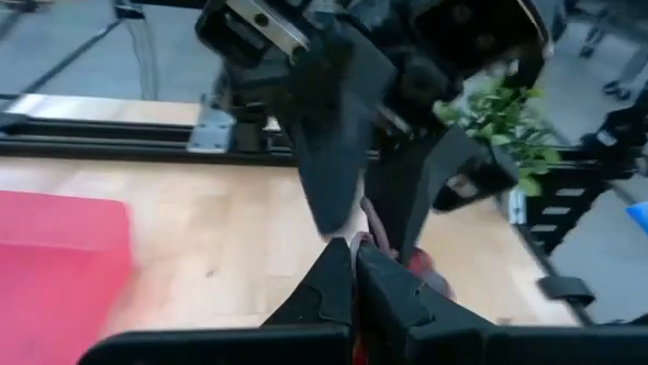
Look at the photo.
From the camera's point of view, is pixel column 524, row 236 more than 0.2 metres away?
Yes.

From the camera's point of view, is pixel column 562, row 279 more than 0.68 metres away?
No.

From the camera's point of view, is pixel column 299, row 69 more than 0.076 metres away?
Yes.

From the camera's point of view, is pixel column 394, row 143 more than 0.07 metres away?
Yes.

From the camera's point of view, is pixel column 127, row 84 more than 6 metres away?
No.

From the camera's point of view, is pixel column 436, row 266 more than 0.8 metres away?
No.

